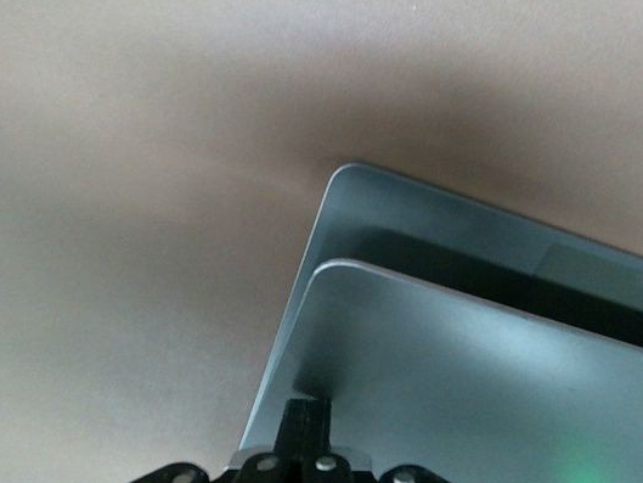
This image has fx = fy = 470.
**Say the depth of the lid at (491, 404). I need it in centimetres. Number only.**
16.4

**From this vantage point, how far off is the point at (339, 110), in centimetres? Number only.**
15.8

**The point at (38, 212): more than 40 cm from the lens or not? Answer yes or no.**
No.

**the camera and the point at (410, 340) more than 30 cm apart? Answer yes or no.**
No.

**From the camera's point of view, is the point at (618, 186) more than 8 cm away? Answer yes or no.**
Yes.

